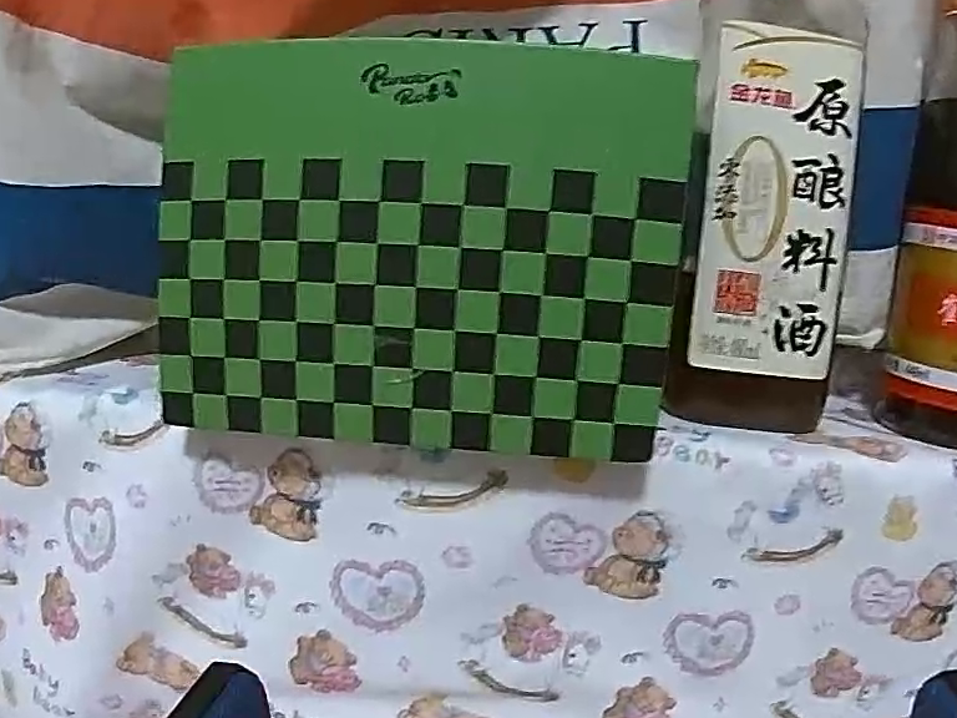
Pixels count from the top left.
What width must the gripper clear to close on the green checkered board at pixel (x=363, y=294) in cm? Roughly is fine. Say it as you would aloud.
Nine centimetres.

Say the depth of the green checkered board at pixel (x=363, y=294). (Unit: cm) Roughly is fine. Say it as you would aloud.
Twenty-three centimetres.

